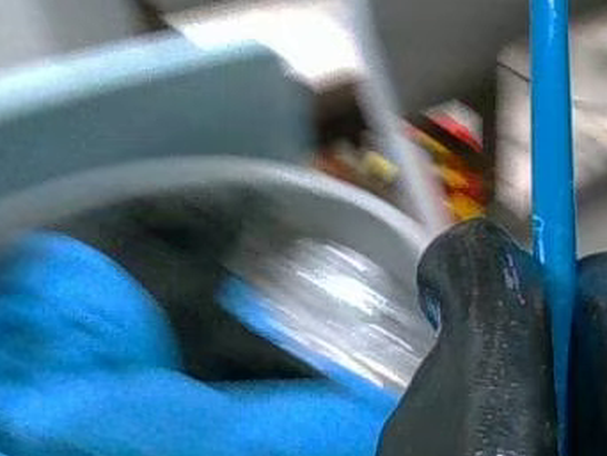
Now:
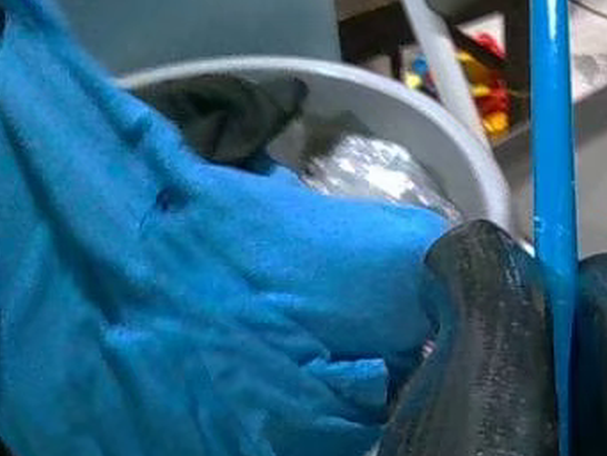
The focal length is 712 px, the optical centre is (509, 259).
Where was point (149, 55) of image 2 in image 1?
[130, 165]
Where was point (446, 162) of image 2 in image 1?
hidden
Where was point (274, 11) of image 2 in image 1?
[257, 121]
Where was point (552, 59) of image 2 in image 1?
moved
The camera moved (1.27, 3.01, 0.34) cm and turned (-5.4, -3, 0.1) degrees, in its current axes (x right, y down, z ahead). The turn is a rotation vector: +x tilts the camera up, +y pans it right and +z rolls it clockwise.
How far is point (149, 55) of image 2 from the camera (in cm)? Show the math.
Match in image 1: (130, 165)
Lens distortion: too large to triangulate
Depth ≈ 47.2 cm
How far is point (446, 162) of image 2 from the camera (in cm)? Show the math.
Match in image 1: hidden, so can't triangulate
Depth ≈ 42.7 cm
